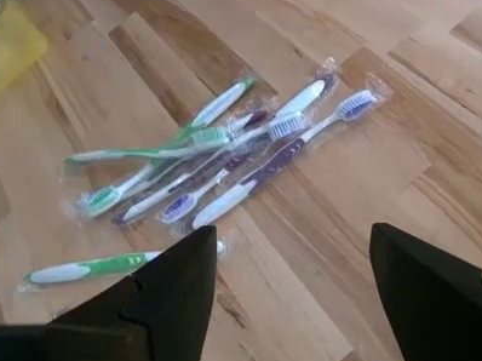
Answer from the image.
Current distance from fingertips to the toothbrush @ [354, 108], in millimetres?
The toothbrush @ [354, 108] is 222 millimetres away.
